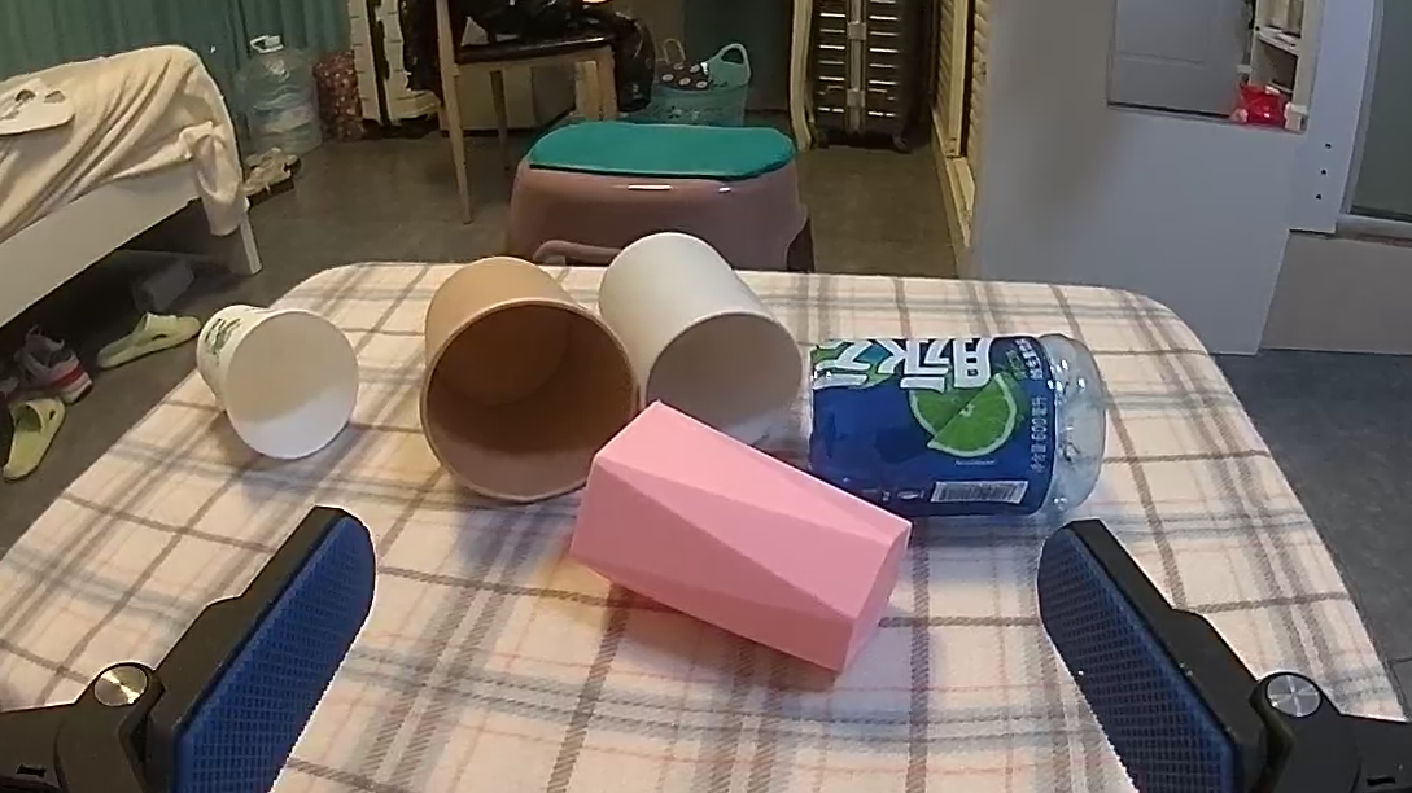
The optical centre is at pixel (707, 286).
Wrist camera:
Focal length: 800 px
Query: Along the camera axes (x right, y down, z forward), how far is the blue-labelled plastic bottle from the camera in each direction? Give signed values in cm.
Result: (8.5, 4.7, 26.9)
